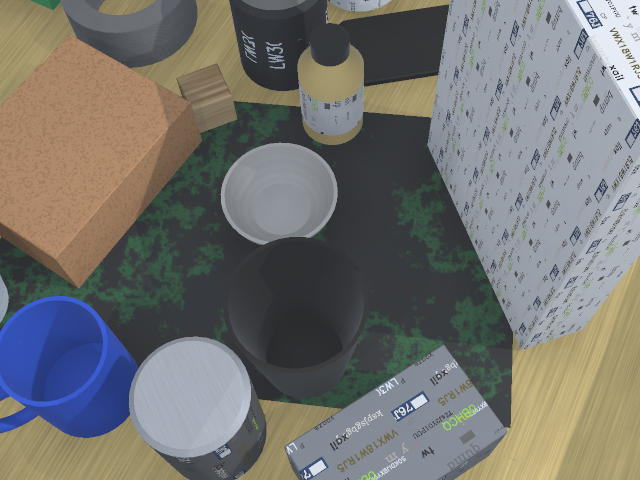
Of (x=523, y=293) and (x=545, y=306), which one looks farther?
(x=523, y=293)

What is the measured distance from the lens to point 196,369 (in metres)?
0.500

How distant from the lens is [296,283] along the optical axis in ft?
1.898

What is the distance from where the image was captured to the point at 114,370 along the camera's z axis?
1.784 ft

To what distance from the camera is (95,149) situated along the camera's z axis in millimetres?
631

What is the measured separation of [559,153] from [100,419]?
350 millimetres

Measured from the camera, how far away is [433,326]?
62.1 centimetres

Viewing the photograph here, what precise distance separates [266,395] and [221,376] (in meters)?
0.113

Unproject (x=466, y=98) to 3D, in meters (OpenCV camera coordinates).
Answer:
(0.099, -0.096, 0.557)

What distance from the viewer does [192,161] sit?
0.691 metres

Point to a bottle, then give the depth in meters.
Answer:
(331, 86), 0.623 meters

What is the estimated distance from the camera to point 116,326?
2.068 ft

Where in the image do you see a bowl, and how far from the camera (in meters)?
[279, 193], 0.670 meters

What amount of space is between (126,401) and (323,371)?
161mm

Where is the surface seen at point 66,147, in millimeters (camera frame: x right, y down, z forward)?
(-195, -71, 632)

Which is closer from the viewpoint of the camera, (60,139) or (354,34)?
(60,139)

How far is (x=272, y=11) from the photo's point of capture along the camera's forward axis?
0.627m

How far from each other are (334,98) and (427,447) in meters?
0.274

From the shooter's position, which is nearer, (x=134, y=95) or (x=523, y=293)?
(x=523, y=293)
